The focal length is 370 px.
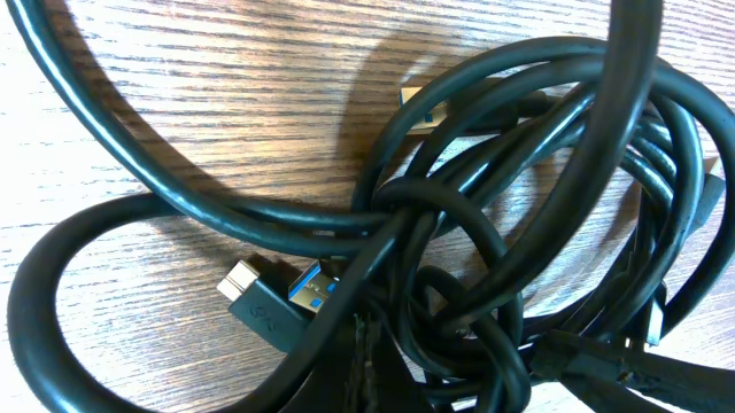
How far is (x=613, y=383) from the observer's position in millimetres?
95

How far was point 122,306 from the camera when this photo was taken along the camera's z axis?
9.0 centimetres

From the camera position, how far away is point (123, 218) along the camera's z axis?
81 mm

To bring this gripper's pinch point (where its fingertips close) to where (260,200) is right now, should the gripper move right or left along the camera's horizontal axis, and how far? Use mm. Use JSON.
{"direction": "left", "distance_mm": 26}

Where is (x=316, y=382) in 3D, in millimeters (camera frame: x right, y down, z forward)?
(-9, 29, 62)

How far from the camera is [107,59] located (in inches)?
2.94

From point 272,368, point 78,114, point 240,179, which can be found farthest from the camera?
point 272,368

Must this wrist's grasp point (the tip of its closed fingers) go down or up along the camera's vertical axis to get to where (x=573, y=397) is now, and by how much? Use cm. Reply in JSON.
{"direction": "down", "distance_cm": 6.5}

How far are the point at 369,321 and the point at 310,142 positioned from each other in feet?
0.155

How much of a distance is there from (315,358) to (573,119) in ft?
0.266

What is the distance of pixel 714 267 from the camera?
117 mm

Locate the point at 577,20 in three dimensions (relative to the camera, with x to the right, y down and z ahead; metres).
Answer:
(0.068, -0.061, 0.120)

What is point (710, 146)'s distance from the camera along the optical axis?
155 mm

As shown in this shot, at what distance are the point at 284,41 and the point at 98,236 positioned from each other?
60mm

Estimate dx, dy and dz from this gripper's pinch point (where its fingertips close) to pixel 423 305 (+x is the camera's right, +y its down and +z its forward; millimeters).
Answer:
(16, -6, 9)

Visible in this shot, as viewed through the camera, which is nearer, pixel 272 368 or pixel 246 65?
pixel 246 65

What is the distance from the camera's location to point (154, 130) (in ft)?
0.268

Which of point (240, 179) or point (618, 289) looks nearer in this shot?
point (240, 179)

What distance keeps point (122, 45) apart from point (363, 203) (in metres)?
0.064

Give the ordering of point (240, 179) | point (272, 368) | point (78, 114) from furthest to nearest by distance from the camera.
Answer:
point (272, 368) → point (240, 179) → point (78, 114)

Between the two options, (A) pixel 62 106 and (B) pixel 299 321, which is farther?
(B) pixel 299 321

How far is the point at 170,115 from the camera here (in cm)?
8.2

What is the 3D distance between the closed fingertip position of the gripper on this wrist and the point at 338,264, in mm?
20

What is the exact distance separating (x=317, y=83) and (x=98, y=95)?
0.047 meters

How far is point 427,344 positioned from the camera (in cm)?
10.1

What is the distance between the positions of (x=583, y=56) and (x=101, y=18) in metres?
0.101

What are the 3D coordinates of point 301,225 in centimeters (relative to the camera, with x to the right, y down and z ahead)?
(-1.7, 0.4, 9.3)
